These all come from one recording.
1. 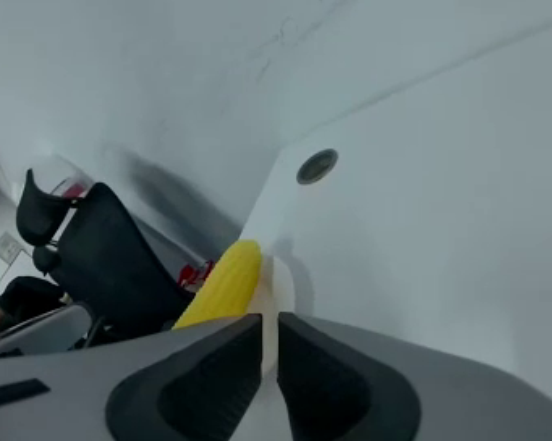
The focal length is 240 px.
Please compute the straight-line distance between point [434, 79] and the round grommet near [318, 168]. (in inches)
About 8.3 inches.
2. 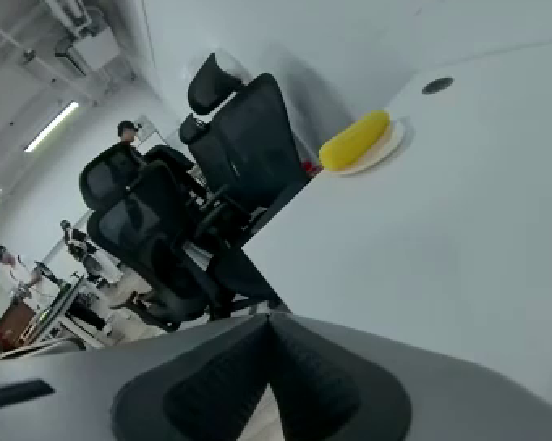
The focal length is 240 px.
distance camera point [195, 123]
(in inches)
I'd estimate 64.8 inches.
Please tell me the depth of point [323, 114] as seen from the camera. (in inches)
Looks like 40.7 inches.
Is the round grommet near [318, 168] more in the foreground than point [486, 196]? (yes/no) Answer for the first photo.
no
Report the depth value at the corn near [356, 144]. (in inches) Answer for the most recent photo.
Around 15.8 inches.
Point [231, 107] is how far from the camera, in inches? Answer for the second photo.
Roughly 43.6 inches.
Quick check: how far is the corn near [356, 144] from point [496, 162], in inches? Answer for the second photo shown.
About 8.9 inches, straight-line.
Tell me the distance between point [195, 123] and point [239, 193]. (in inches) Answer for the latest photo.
Just about 24.7 inches.
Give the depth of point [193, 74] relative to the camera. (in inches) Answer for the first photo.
Approximately 16.3 inches.
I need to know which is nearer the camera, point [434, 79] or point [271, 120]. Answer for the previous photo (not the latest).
Point [434, 79] is closer to the camera.
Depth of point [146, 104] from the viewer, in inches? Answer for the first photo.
Approximately 20.0 inches.
